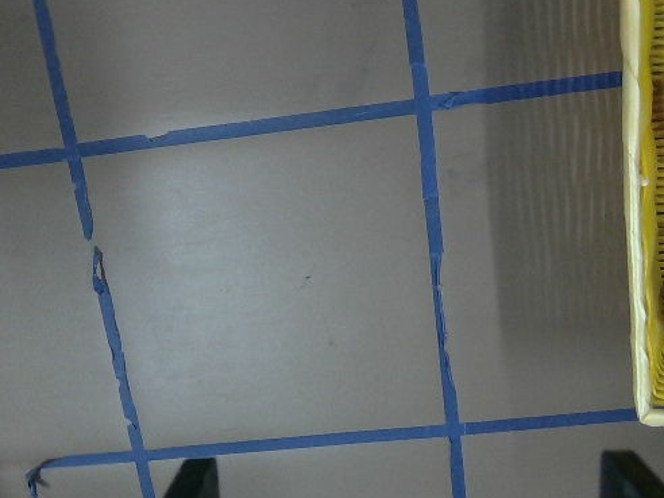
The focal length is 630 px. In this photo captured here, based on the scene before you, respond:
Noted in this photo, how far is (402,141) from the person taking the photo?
41.3cm

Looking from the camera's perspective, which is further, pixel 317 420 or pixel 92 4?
pixel 317 420

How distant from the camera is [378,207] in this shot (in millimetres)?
426

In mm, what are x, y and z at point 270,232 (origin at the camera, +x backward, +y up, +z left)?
(-439, 11, 43)

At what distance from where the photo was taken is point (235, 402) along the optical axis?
0.475m

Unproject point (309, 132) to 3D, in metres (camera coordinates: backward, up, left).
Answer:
(-0.419, 0.077, 0.015)

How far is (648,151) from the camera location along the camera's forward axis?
1.173ft

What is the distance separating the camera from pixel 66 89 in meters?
0.430

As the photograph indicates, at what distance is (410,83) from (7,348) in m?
0.358

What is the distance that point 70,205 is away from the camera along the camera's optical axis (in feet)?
1.477

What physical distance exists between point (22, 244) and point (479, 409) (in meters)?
0.353

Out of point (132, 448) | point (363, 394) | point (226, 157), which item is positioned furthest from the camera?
point (132, 448)

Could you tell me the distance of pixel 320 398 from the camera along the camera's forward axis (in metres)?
0.466

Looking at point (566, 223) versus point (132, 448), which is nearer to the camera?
point (566, 223)

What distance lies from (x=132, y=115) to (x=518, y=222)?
27.0 centimetres

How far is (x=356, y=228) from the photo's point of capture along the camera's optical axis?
0.431 meters

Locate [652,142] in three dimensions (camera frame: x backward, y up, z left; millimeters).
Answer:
(-373, 65, -195)

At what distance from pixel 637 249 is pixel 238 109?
262mm

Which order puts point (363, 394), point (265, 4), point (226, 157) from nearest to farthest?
point (265, 4) → point (226, 157) → point (363, 394)

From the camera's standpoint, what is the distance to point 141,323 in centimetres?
46.7

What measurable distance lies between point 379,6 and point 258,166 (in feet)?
0.429

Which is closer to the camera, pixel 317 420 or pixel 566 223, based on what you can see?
pixel 566 223

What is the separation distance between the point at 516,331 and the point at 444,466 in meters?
0.119
